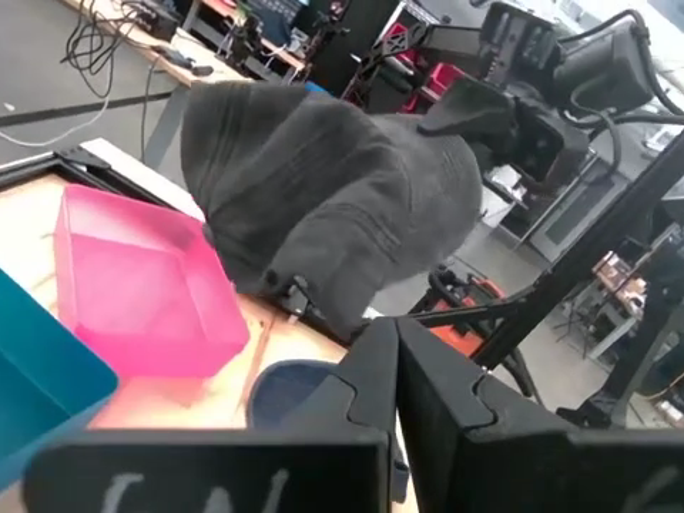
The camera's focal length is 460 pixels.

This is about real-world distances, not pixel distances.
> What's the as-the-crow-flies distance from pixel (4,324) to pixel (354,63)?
About 450.4 cm
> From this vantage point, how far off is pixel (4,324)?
About 42.4 cm
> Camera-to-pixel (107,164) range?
About 75.1 cm
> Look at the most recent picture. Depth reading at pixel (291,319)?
About 74.7 cm
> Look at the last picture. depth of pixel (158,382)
About 50.4 cm
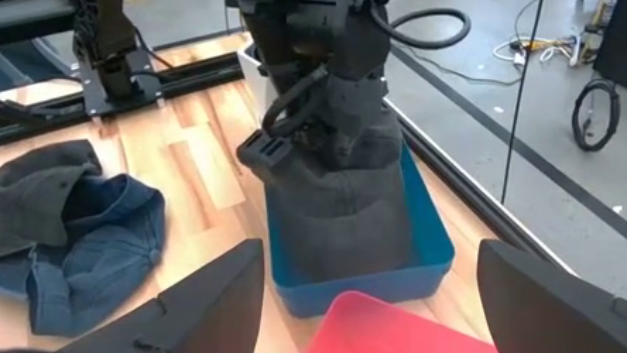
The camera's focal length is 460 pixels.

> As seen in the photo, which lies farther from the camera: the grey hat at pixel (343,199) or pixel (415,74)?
Pixel (415,74)
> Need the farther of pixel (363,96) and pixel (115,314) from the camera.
Pixel (115,314)
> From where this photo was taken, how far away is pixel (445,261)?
About 46.1 cm
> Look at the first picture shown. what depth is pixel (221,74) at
About 207.5 cm
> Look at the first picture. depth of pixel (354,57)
About 444.5 cm
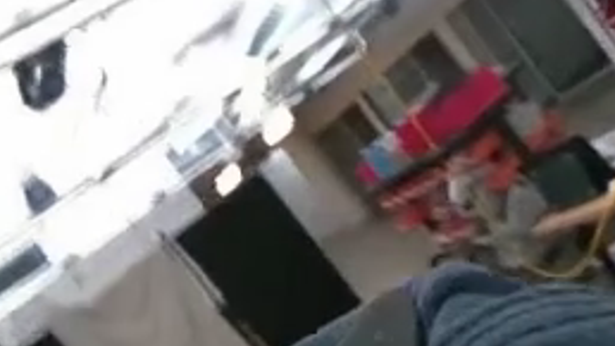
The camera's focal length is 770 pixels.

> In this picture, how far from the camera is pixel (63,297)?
About 413.5 cm
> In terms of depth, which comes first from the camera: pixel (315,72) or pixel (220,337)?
Pixel (220,337)
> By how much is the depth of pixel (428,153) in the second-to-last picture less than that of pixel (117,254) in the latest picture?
367.9 cm
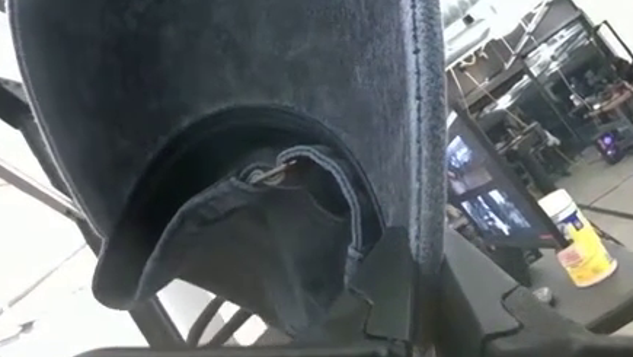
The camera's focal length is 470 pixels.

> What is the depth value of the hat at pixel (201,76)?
About 19.5 cm
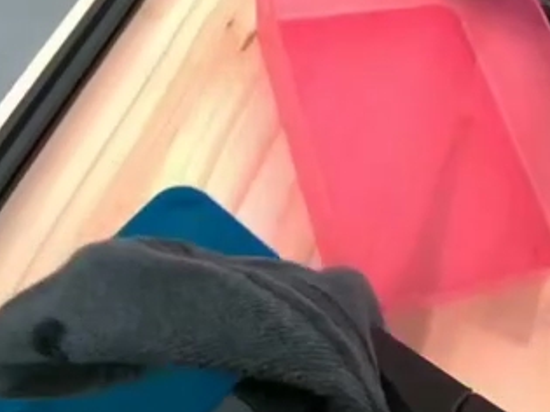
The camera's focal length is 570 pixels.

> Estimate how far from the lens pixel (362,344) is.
About 8.8 cm
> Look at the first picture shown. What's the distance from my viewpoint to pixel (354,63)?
About 447.0 cm
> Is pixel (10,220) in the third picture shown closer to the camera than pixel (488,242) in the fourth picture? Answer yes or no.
No
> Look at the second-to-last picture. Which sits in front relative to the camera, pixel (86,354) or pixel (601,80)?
Pixel (86,354)
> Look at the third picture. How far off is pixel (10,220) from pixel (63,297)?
About 50.6 cm
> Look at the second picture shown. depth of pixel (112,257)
About 53.8 cm
